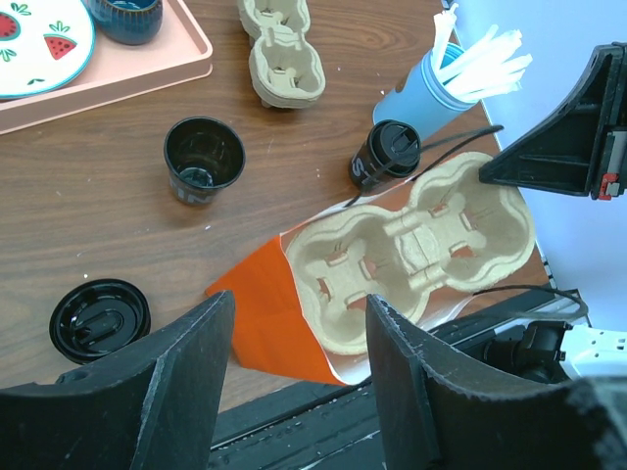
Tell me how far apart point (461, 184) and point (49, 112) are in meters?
0.472

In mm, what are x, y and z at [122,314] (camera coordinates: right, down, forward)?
(-212, 82, 408)

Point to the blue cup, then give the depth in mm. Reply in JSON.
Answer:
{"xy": [422, 94], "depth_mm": 576}

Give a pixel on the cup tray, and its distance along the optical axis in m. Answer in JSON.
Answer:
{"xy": [411, 245], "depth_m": 0.302}

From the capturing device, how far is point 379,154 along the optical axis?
538 mm

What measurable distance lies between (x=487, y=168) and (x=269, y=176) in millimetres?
328

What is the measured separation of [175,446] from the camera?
8.8 centimetres

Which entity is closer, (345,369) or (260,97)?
(345,369)

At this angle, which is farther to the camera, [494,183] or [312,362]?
[494,183]

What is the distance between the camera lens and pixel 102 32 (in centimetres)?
49.5

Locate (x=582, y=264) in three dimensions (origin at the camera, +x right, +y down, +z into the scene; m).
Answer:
(0.539, 0.055, 0.775)

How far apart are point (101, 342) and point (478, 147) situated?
2.457ft

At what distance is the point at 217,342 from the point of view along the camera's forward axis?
12.4cm

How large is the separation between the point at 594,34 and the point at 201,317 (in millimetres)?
886

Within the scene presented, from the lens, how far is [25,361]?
389mm

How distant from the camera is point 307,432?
0.488m

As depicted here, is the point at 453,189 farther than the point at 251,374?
No

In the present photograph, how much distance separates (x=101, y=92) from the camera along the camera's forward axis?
1.545ft

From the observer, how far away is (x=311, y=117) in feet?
2.056
